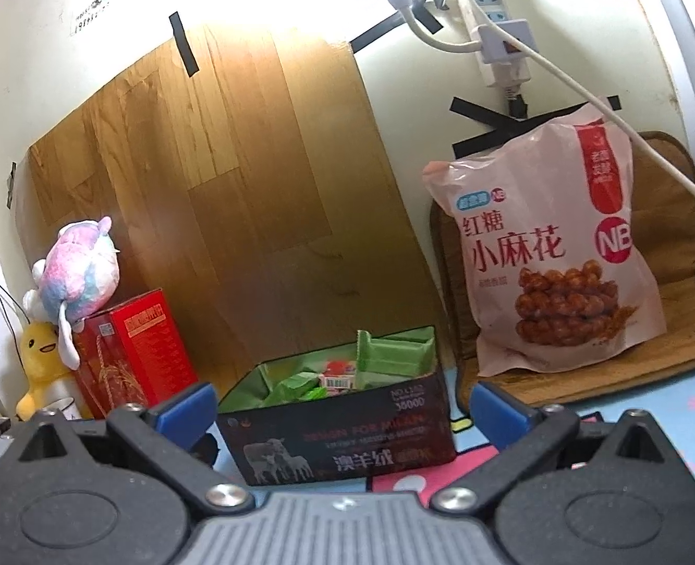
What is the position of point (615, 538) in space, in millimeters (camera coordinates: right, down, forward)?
(38, 36, 36)

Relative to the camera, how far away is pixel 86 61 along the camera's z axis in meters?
0.466

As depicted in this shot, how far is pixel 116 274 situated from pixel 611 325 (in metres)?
0.629

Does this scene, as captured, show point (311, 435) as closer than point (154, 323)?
Yes

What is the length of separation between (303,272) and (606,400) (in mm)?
361

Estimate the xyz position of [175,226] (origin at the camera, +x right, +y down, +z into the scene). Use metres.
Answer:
(-0.239, -0.079, 0.499)

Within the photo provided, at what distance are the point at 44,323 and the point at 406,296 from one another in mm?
578

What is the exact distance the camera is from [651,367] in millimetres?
260

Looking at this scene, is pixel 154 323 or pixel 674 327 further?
pixel 154 323

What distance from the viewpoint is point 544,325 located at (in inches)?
13.14

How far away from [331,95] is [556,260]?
0.969 feet

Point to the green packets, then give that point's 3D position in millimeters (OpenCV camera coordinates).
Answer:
[393,357], at (44, 71, 366)

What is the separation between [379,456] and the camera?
0.288m

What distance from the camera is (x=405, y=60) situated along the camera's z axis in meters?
0.392

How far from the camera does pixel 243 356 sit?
1.749 feet

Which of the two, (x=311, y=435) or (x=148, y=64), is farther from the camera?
(x=148, y=64)

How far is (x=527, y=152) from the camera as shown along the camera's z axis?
330 mm

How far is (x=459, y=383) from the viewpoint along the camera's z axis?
0.396m
